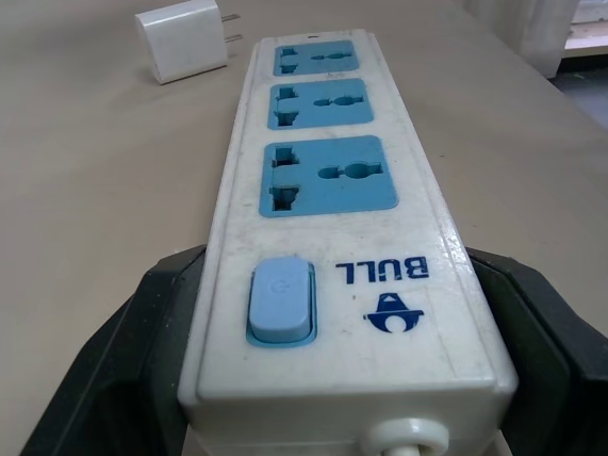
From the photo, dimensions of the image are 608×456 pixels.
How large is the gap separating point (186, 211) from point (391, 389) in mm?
99

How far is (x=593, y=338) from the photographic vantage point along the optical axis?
0.063 metres

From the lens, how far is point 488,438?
76mm

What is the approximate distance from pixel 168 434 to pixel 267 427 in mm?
16

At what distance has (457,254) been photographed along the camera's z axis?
0.266ft

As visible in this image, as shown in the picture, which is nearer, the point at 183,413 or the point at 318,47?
the point at 183,413

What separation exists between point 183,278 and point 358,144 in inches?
2.36

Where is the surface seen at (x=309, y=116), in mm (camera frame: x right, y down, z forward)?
(2, -34, 128)

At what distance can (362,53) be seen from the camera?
0.537 ft

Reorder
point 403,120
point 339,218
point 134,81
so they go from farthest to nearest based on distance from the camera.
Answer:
point 134,81 > point 403,120 > point 339,218

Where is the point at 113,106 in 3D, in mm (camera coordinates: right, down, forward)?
(-96, -61, 207)

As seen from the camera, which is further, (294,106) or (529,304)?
(294,106)

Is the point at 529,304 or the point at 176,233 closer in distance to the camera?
the point at 529,304

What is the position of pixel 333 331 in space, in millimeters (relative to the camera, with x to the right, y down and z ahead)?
(5, 18, 71)

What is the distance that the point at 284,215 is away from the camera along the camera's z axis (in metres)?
0.093

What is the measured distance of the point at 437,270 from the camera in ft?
0.258

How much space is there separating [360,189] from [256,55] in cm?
10.6

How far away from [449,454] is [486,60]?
8.01 inches

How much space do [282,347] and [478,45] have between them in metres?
0.230

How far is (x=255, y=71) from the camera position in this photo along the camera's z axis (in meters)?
0.162

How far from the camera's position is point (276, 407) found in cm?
6.6

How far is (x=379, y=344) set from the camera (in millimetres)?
69

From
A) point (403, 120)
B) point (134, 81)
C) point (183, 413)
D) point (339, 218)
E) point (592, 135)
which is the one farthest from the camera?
point (134, 81)
